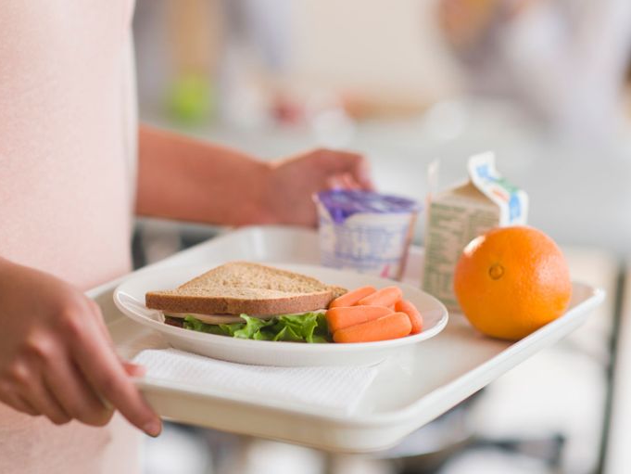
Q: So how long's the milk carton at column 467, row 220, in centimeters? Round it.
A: around 11 centimeters
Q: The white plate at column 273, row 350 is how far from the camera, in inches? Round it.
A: The white plate at column 273, row 350 sits about 38 inches away.
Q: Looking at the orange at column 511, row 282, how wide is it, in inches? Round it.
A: My estimate is 3 inches.
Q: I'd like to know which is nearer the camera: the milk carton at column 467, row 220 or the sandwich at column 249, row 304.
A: The sandwich.
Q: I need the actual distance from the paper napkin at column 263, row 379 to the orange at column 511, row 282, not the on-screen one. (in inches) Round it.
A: About 9 inches, straight-line.
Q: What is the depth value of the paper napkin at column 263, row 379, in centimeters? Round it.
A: I'd estimate 93 centimeters.
